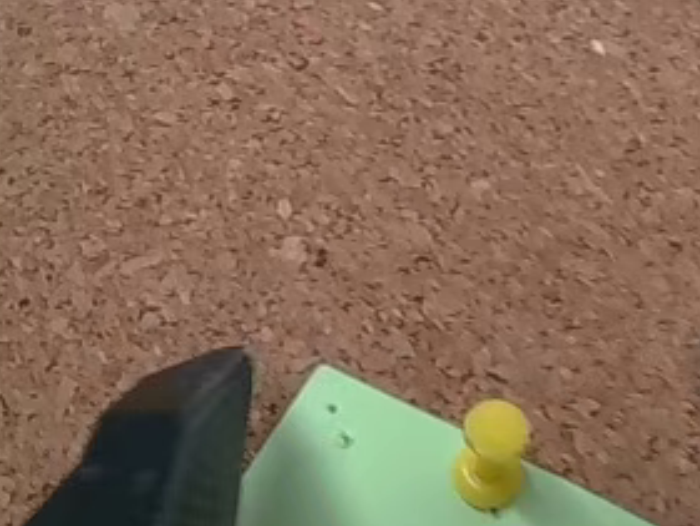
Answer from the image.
The yellow pushpin near 487,447 lies at a distance from pixel 539,193 of about 1.8 in.
Pixel 53,118 lies at a distance from pixel 257,238 of about 1.5 in.
Pixel 322,203 lies at a distance from pixel 352,163 of about 0.3 in.
Pixel 115,150 lies at a distance from pixel 272,148 of about 0.8 in.
Depth-wise, of the yellow pushpin near 487,447 and pixel 322,203, the nearer is the yellow pushpin near 487,447.
